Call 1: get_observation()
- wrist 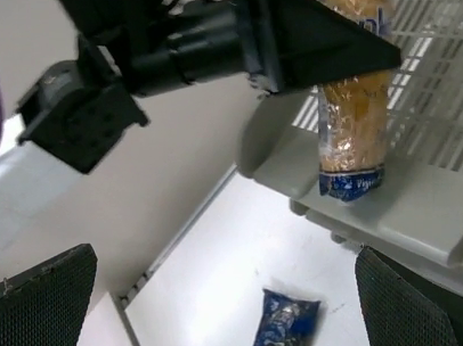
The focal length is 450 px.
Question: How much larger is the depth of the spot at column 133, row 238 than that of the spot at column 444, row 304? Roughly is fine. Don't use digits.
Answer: Seventy-five centimetres

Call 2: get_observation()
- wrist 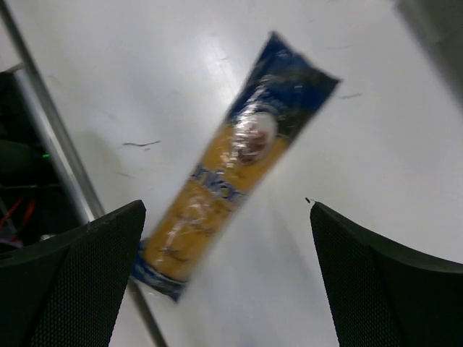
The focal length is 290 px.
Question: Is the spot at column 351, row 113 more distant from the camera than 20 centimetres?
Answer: Yep

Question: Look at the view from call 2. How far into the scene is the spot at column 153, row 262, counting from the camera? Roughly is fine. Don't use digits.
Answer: Twenty-eight centimetres

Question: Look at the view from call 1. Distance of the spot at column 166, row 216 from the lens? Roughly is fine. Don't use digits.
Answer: Eighty-five centimetres

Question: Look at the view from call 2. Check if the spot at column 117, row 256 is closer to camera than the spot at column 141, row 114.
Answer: Yep

